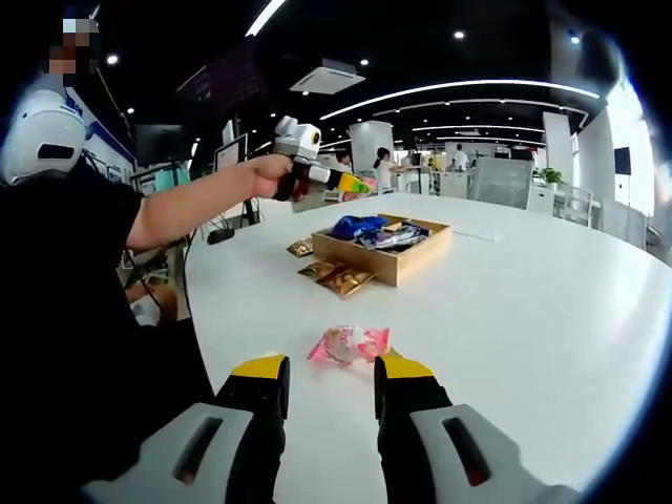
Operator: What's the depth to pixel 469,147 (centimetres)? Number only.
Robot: 471.5
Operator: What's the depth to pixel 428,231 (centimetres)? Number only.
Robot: 30.5
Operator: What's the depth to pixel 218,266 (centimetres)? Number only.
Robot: 44.4
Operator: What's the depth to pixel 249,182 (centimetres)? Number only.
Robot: 35.4
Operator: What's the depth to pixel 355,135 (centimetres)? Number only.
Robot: 512.2
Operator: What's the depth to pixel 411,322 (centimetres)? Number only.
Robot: 22.3
